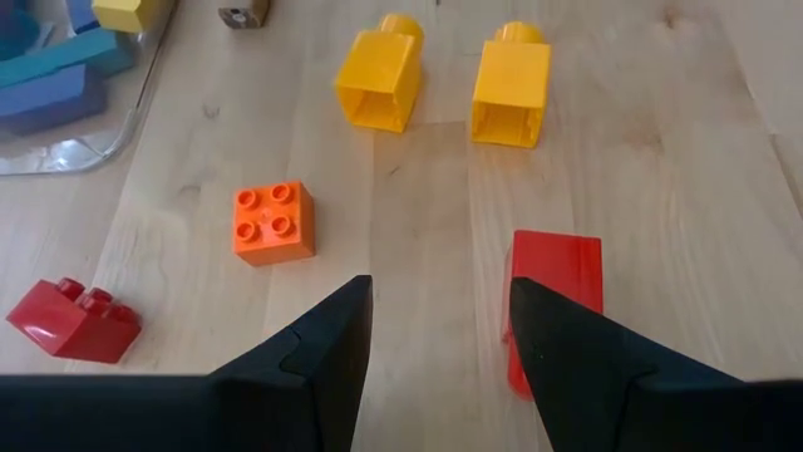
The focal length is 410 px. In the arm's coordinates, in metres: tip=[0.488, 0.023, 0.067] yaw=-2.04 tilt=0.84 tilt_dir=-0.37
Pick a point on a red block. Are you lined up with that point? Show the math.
Red block: at (558, 264)
Going straight down, the gripper lands at: (447, 350)
Error right in the picture ≈ 0.042 m
Error up in the picture ≈ 0.023 m
Picture right, in the arm's axes = (cos(yaw), sin(yaw)) = (cos(-2.04), sin(-2.04)) = (-0.452, -0.892)
Picture up, in the arm's axes = (-sin(yaw), cos(yaw)) = (0.892, -0.452)
Move = error right × picture right + error up × picture up = 0.042 × (-0.452, -0.892) + 0.023 × (0.892, -0.452) = (0.002, -0.048) m
New position = tip + move = (0.488, 0.023) + (0.002, -0.048) = (0.490, -0.025) m
Distance to move = √(0.002² + (-0.048)²) = 0.048 m
Lined up (within 0.02 m)? 0.048 ≥ 0.02, so no
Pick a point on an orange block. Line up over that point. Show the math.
Orange block: at (272, 225)
Going straight down, the gripper lands at: (447, 350)
Error right in the picture ≈ -0.073 m
Error up in the picture ≈ 0.051 m
Picture right, in the arm's axes = (cos(yaw), sin(yaw)) = (cos(-2.04), sin(-2.04)) = (-0.452, -0.892)
Picture up, in the arm's axes = (-sin(yaw), cos(yaw)) = (0.892, -0.452)
Move = error right × picture right + error up × picture up = -0.073 × (-0.452, -0.892) + 0.051 × (0.892, -0.452) = (0.078, 0.042) m
New position = tip + move = (0.488, 0.023) + (0.078, 0.042) = (0.566, 0.065) m
Distance to move = √(0.078² + 0.042²) = 0.089 m
Already lined up (within 0.02 m)? 0.089 ≥ 0.02, so no
